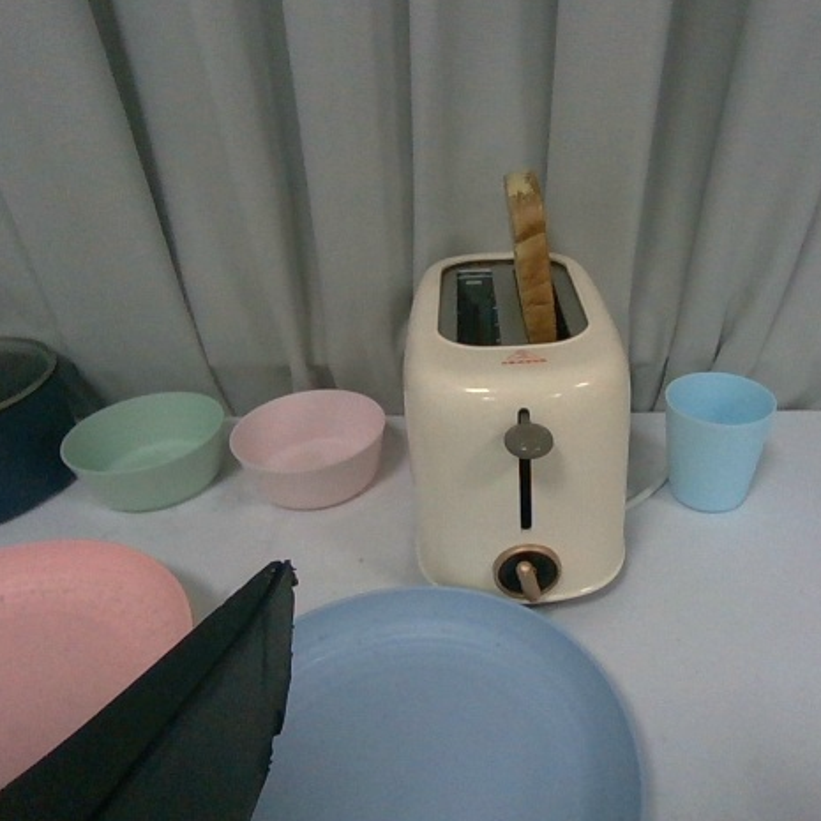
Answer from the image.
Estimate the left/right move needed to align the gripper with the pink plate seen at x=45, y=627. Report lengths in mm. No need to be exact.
Around 283 mm to the left.

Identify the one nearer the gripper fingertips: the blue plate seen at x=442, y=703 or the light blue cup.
The nearer one: the blue plate.

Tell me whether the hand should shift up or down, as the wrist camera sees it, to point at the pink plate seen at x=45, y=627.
Should be down.

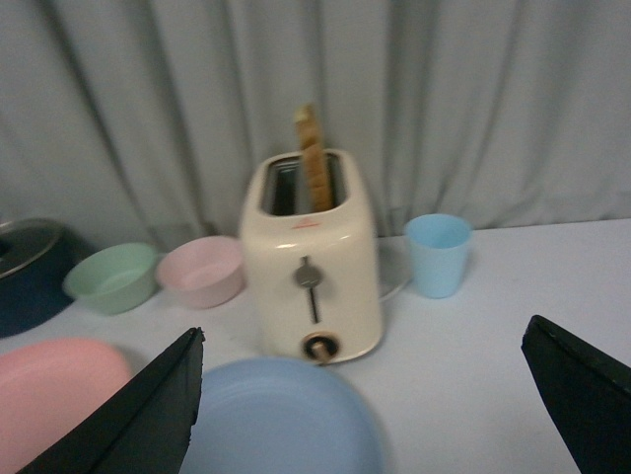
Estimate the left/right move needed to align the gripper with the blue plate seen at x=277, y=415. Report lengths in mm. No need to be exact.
Around 45 mm to the left.

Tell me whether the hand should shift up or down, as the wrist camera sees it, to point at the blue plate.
Should be down.

